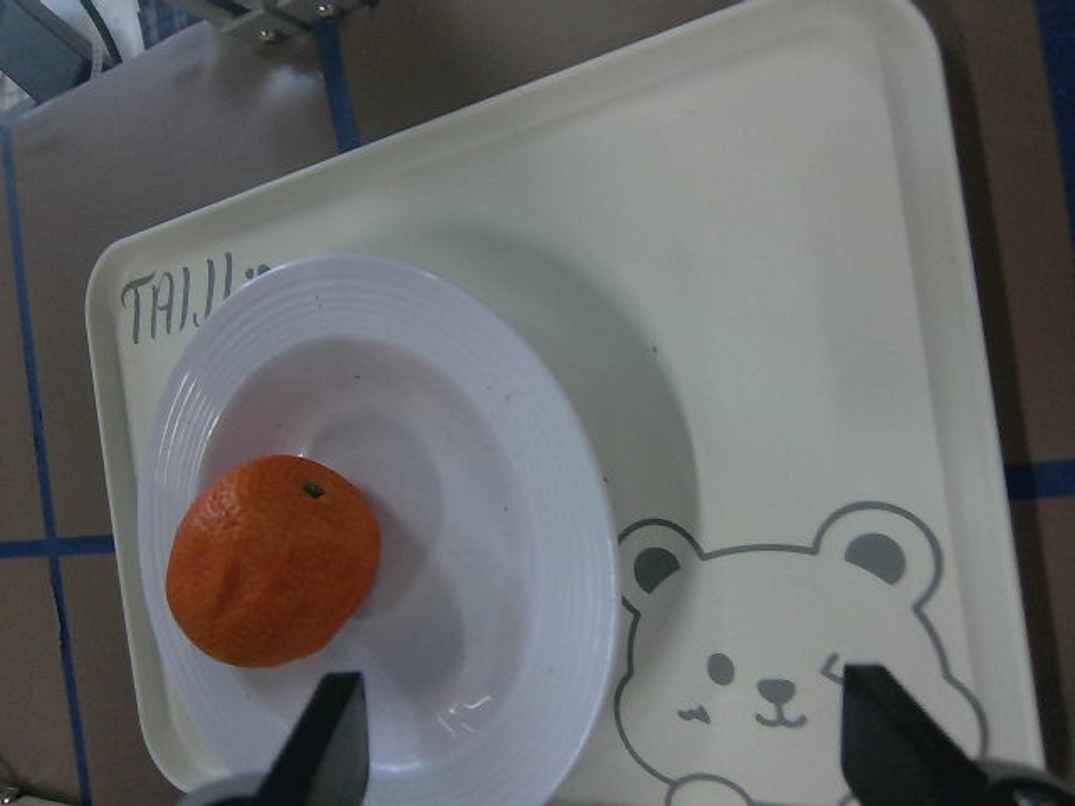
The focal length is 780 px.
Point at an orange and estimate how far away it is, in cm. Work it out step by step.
Position in the image: (274, 558)
Opposite edges: (200, 649), (338, 476)
Size in pixels = √((338 − 200)² + (649 − 476)²) = 221 px
Actual size ≈ 7.6 cm
Distance = focal length × actual size / size in pixels = 780 × 7.6 / 221 = 26.8 cm
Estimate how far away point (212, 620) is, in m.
0.267
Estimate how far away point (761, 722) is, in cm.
25.0
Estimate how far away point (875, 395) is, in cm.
22.8
